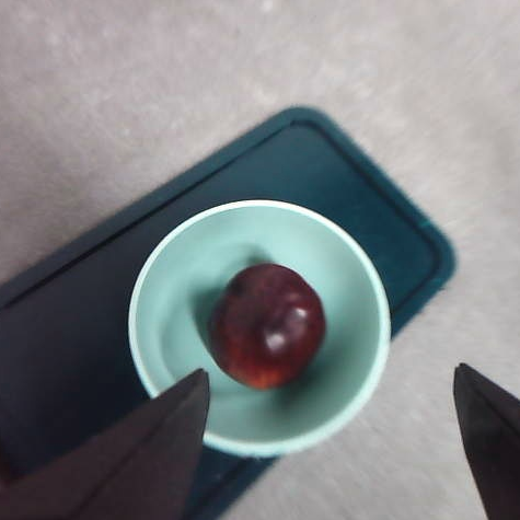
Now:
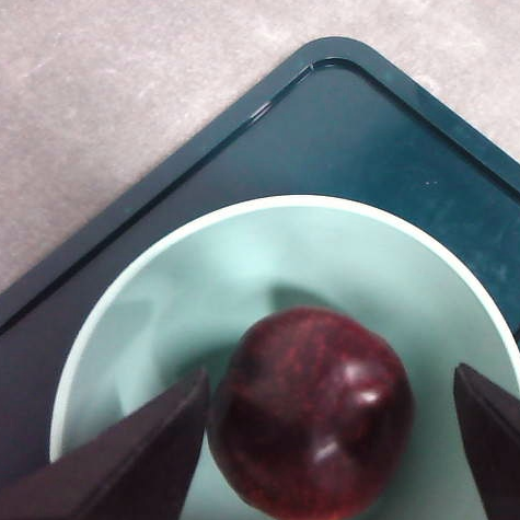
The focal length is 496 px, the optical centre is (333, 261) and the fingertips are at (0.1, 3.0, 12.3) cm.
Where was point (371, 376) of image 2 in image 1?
[304, 301]
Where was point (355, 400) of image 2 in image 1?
[293, 310]
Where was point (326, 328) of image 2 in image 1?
[282, 273]
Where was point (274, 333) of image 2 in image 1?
[253, 273]
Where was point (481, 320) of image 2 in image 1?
[368, 283]
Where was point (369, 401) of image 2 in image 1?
[300, 313]
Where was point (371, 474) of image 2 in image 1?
[297, 356]
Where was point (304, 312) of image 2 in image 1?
[271, 265]
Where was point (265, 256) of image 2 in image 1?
[250, 234]
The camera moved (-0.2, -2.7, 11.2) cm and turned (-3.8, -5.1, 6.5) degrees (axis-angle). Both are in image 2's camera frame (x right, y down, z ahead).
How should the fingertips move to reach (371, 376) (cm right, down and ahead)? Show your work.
In image 1: (304, 301)
Lens distortion: small
Corrected for the turn = (304, 301) rotated by (3.8, 5.1, -6.5) degrees = (351, 269)
Parallax in y = 269 - 376 = -107 px
Pixels from centre = 269 - 261 = 8 px
Depth = (focal length × move down - pixels from centre × move ahead) / parallax = (496 × (-2.7) - 8 × 11.2) / (-107) = (-1339.2 - 89.6) / (-107) = -1428.8 / (-107) = 13.4 cm
Right of the camera = (x - centre x) × depth / focal length = (371 - 333) × 13.4 / 496 = 1.0 cm
Down from the camera = (y - centre y) × depth / focal length = (376 - 261) × 13.4 / 496 = 3.1 cm
From the fingertips = (right, down, depth) - fingertips = (1.0, 3.1, 13.4) - (0.1, 3.0, 12.3) = (0.9, 0.1, 1.1) cm
Between the fingers? maybe
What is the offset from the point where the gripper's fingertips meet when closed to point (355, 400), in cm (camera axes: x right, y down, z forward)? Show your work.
In image 1: (293, 310)
Lens distortion: small
Corrected for the turn = (293, 310) rotated by (3.8, 5.1, -6.5) degrees = (341, 279)
Parallax in y = 279 - 400 = -121 px
Pixels from centre = 279 - 261 = 18 px
Depth = (focal length × move down - pixels from centre × move ahead) / parallax = (496 × (-2.7) - 18 × 11.2) / (-121) = (-1339.2 - 201.6) / (-121) = -1540.8 / (-121) = 12.7 cm
Right of the camera = (x - centre x) × depth / focal length = (355 - 333) × 12.7 / 496 = 0.6 cm
Down from the camera = (y - centre y) × depth / focal length = (400 - 261) × 12.7 / 496 = 3.6 cm
From the fingertips = (right, down, depth) - fingertips = (0.6, 3.6, 12.7) - (0.1, 3.0, 12.3) = (0.5, 0.6, 0.4) cm
Between the fingers? yes
